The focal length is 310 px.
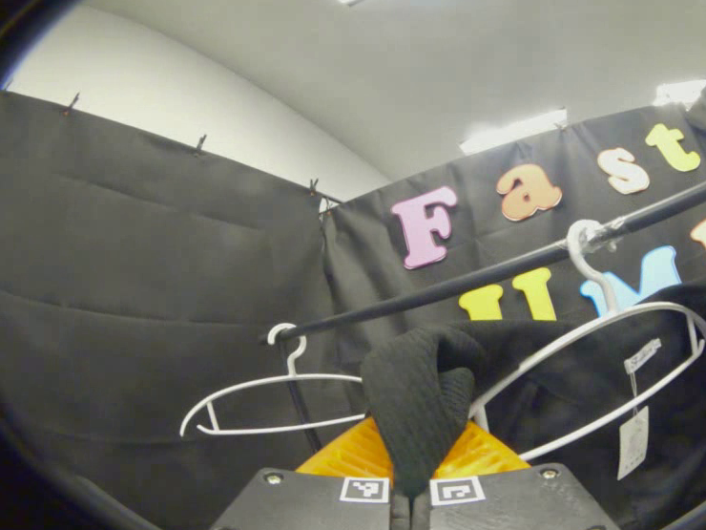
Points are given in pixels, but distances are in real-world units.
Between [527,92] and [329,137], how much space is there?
186.6cm

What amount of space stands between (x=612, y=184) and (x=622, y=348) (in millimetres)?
1077

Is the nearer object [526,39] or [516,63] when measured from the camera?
[526,39]

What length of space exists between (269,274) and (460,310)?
739 millimetres

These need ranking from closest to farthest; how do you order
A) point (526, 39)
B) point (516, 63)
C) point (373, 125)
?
point (526, 39), point (516, 63), point (373, 125)

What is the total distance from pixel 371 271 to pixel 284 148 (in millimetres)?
1209

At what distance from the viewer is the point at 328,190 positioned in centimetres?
180.9

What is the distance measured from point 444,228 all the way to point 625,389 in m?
1.08

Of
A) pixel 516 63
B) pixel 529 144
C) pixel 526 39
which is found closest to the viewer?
pixel 529 144

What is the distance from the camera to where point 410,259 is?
1249 mm

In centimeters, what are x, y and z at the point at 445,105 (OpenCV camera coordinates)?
(75.2, -158.6, 224.2)

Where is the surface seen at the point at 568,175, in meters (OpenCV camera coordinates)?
(0.866, -0.414, 0.967)

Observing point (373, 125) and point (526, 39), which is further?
point (373, 125)

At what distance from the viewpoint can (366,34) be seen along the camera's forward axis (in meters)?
1.58

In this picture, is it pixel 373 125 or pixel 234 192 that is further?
pixel 373 125

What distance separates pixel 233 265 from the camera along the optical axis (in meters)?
1.05

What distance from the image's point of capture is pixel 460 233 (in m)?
1.17

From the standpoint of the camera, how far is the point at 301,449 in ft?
2.80

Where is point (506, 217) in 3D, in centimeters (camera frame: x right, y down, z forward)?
(59.7, -21.1, 107.5)

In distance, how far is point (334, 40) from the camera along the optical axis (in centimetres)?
162.7

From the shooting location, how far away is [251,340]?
96.4 centimetres

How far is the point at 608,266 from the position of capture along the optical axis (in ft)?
2.54

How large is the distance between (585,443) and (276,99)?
268.6 centimetres
